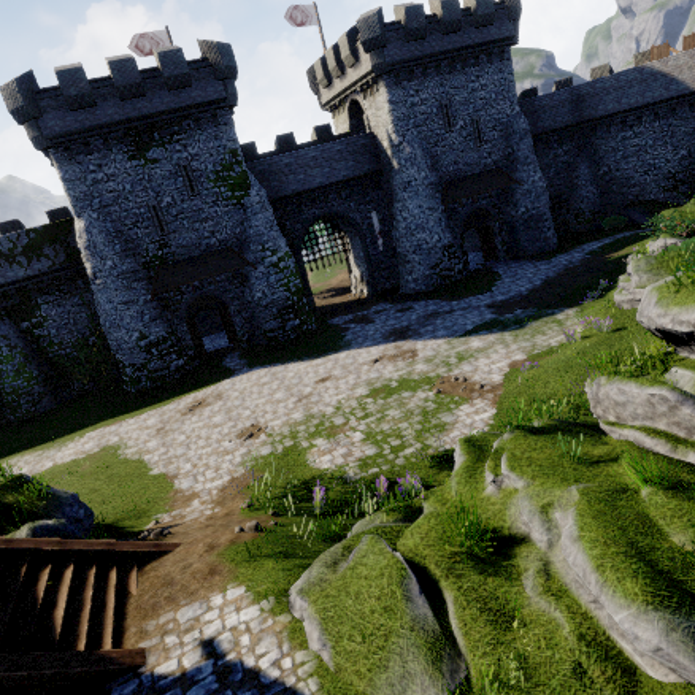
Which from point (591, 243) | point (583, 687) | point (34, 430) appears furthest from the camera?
point (591, 243)

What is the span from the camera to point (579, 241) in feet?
123

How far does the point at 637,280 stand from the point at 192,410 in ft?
61.4

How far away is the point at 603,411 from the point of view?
10.1m

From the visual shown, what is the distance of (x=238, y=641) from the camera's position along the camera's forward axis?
7.54 m

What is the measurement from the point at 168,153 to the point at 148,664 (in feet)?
87.5

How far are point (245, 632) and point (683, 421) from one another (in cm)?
767

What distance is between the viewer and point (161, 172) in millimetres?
28025

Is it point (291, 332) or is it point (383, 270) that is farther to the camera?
point (383, 270)

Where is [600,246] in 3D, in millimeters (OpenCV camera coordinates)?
(16587, -6670, 34012)

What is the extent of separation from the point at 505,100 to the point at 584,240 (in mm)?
11398

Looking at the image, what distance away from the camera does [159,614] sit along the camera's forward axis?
8.52 meters

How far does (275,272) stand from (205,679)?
25684mm

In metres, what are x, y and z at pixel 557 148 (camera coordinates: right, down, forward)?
(16.03, -15.29, 39.37)

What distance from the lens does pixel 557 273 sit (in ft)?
100

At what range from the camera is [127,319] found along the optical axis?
28.0 metres

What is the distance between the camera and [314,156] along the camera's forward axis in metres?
33.8

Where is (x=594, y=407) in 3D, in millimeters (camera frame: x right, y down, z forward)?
(4915, 1177, 10369)

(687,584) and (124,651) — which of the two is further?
(124,651)

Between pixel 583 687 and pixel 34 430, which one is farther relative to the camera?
pixel 34 430

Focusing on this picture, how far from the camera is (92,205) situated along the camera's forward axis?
88.9ft

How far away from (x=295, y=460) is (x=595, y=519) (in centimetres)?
1079

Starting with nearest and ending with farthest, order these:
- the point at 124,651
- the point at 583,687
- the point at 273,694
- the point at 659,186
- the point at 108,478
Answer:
the point at 583,687 < the point at 273,694 < the point at 124,651 < the point at 108,478 < the point at 659,186
